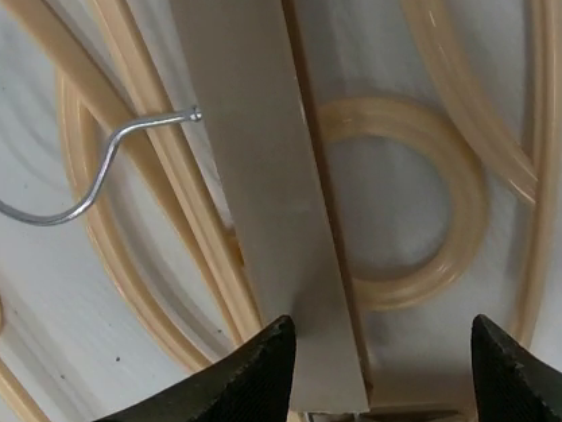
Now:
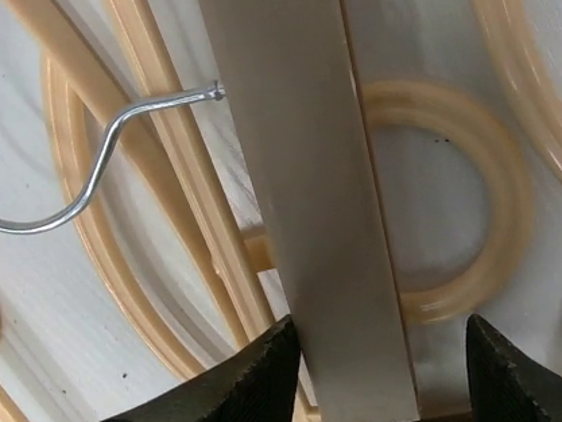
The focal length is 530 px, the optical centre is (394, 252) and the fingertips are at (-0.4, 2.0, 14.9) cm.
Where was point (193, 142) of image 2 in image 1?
[182, 150]
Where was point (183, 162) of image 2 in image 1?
[174, 167]
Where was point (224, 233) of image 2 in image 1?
[211, 231]
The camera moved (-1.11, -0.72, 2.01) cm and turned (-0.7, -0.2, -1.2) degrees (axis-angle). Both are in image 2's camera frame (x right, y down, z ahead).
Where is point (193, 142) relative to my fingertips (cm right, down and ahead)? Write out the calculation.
Same point in image 1: (182, 150)
Lens distortion: too large to triangulate
Estimated depth ≈ 13.3 cm
Right of the camera = (x - centre x) · depth / focal length = (193 - 394) · 13.3 / 530 = -5.0 cm
Down from the camera = (y - centre y) · depth / focal length = (142 - 252) · 13.3 / 530 = -2.8 cm
Offset = (right, down, depth) - fingertips = (-5.0, -2.8, 13.3) - (-0.4, 2.0, 14.9) = (-4.6, -4.8, -1.6) cm
Would the fingertips close on that exact spot? no
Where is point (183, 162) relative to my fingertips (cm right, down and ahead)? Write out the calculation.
Same point in image 1: (174, 167)
Lens distortion: small
With the camera's turn undone = (174, 167) rotated by (0.7, 0.2, 1.2) degrees = (178, 156)
Parallax in y = 156 - 162 = -6 px, too small to triangulate
Estimated depth ≈ 13.8 cm
Right of the camera = (x - centre x) · depth / focal length = (183 - 394) · 13.8 / 530 = -5.5 cm
Down from the camera = (y - centre y) · depth / focal length = (162 - 252) · 13.8 / 530 = -2.3 cm
Offset = (right, down, depth) - fingertips = (-5.5, -2.3, 13.8) - (-0.4, 2.0, 14.9) = (-5.1, -4.3, -1.1) cm
Would the fingertips close on that exact spot? no
